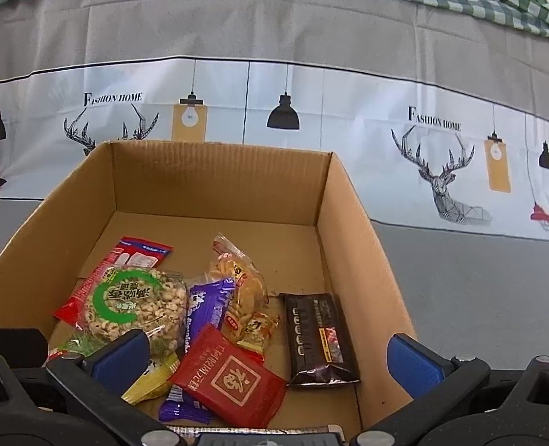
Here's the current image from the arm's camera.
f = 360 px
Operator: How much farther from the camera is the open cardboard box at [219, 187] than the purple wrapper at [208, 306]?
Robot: The gap is 16.5 centimetres.
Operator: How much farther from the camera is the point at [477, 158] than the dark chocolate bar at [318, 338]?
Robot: The gap is 36.3 centimetres.
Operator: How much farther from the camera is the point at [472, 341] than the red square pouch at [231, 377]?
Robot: The gap is 10.7 centimetres.
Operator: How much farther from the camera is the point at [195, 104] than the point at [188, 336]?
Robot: The gap is 36.4 centimetres.
